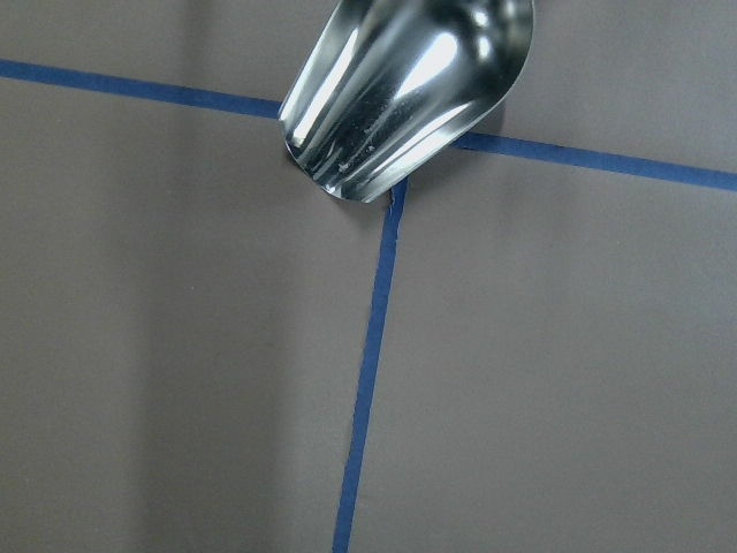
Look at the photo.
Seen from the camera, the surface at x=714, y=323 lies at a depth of 32 cm.
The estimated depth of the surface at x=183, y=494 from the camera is 33 cm.
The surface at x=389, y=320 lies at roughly 32 cm from the camera.
